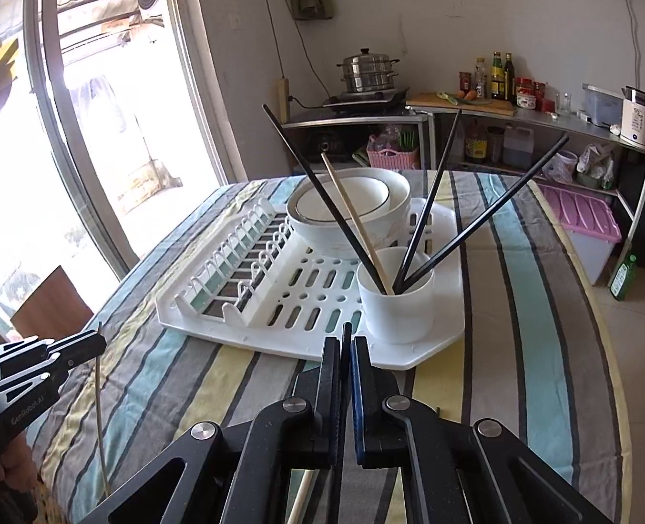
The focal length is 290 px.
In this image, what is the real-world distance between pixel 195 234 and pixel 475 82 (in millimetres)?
1450

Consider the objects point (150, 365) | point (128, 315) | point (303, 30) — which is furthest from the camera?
point (303, 30)

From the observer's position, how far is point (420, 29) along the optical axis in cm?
109.9

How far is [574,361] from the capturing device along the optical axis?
19.0 cm

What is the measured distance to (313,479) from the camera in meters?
0.179

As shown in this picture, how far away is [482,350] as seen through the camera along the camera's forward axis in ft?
0.773

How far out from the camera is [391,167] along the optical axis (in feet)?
4.065

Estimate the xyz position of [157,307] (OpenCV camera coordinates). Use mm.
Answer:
(-229, 60, 355)

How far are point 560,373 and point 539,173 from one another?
1357 millimetres

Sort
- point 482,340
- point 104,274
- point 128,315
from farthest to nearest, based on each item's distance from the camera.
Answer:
point 104,274, point 128,315, point 482,340

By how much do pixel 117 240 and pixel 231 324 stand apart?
0.912 metres

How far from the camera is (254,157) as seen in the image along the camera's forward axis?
4.282 ft

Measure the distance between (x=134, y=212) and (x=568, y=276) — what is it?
3.877m

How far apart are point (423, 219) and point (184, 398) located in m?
0.297

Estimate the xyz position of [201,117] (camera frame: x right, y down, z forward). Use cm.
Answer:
(-54.8, -64.4, 112.0)

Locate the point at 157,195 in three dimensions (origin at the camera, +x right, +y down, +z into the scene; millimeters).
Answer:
(-2126, -859, 3270)

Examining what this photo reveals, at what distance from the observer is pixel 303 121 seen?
1.278 m

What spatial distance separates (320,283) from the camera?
34.7 cm

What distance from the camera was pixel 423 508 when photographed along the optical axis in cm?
3.9

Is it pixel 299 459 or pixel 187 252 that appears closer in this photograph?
pixel 299 459

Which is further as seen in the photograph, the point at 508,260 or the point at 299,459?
the point at 508,260

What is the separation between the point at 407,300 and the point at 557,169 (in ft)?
4.629

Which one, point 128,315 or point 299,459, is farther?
point 128,315
